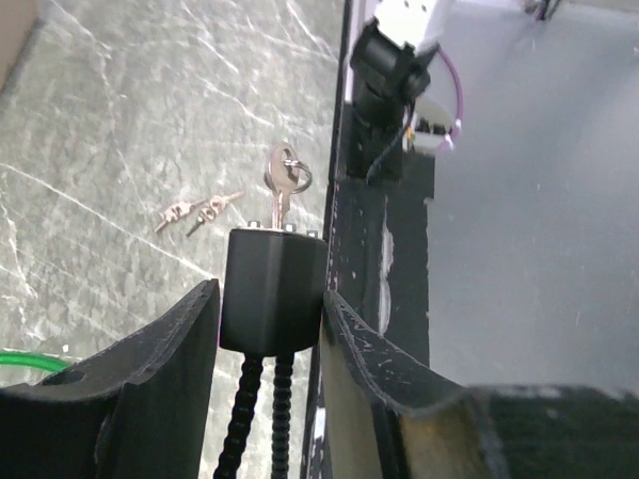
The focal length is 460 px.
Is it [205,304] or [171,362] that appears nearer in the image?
[171,362]

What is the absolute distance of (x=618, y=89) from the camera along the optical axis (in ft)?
2.326

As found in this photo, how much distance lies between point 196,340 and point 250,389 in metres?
0.023

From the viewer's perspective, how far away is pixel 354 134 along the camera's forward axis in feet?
1.975

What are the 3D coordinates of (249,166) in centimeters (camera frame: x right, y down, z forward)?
(-8.9, -9.0, 57.2)

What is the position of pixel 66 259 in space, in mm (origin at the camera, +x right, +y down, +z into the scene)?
(-282, 23, 495)

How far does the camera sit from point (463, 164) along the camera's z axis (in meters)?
0.613

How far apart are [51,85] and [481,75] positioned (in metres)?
0.596

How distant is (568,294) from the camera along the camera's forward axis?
558mm

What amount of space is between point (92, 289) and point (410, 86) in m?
0.410

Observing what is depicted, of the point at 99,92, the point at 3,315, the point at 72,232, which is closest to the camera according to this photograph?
the point at 3,315

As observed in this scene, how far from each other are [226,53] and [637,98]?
1.987 ft

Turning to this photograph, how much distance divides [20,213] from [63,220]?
0.050 metres

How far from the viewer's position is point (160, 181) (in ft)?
1.798

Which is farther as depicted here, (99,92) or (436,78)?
(436,78)

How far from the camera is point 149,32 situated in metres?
0.640

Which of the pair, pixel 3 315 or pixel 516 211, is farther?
pixel 516 211

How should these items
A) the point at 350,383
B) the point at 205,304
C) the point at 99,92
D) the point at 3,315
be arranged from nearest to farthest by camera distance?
the point at 350,383 → the point at 205,304 → the point at 3,315 → the point at 99,92

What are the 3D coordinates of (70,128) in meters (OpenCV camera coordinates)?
(-0.314, -0.140, 0.561)

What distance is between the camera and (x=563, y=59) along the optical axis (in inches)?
28.34

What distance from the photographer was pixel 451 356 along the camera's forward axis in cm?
50.7

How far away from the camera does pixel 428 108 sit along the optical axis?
2.093ft

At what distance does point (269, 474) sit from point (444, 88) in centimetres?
54.2
